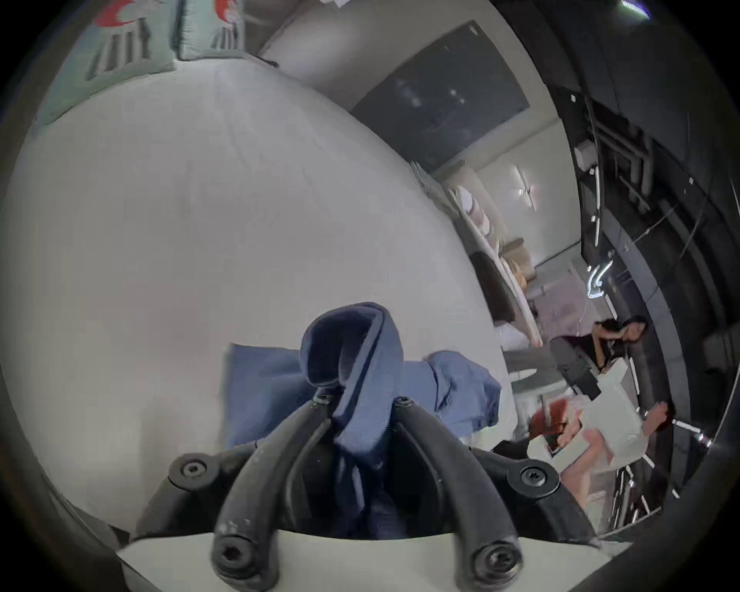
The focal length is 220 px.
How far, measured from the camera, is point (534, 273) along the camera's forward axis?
15.830 ft

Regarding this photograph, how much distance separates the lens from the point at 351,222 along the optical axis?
1.259 feet

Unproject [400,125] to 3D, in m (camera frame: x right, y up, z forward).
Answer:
(0.368, 2.119, 2.173)

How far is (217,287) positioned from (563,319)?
7.391 m

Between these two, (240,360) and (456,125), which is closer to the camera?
(240,360)

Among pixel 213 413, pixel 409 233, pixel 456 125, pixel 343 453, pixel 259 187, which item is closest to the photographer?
pixel 343 453

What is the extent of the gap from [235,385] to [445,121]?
10.471ft

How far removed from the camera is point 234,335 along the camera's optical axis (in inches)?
6.49

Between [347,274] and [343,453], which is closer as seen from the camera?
[343,453]

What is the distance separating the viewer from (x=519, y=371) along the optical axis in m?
1.540

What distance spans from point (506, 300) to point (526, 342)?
50.71 inches

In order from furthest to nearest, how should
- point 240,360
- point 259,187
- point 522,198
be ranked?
point 522,198 → point 259,187 → point 240,360

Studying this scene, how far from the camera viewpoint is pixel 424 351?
36.5cm

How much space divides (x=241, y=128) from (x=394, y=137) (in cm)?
272.8

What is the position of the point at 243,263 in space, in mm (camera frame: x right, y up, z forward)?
(-131, 34, 201)

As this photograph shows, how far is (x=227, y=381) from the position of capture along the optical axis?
143mm

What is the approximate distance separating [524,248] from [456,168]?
2.676 meters

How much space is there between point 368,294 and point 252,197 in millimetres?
214

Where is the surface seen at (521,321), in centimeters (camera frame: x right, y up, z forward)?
(181.7, -31.6, 223.2)

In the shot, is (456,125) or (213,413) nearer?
(213,413)

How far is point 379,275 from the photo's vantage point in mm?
369

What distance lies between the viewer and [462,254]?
98.3 cm

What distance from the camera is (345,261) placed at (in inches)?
12.60
